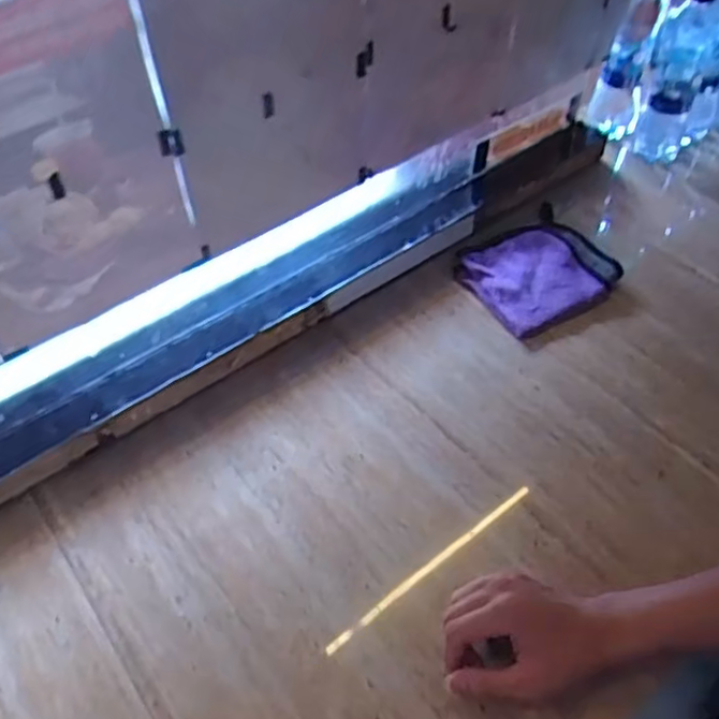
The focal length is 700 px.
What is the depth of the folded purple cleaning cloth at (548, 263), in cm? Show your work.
Opposite edges: (454, 267), (622, 275)
Physical size ≈ 20.3 cm
Size in pixels = √((622 − 454)² + (275 − 267)²) = 168 px
Depth = focal length × physical size ÷ size in pixels = 700 × 20.3 ÷ 168 = 84.6 cm
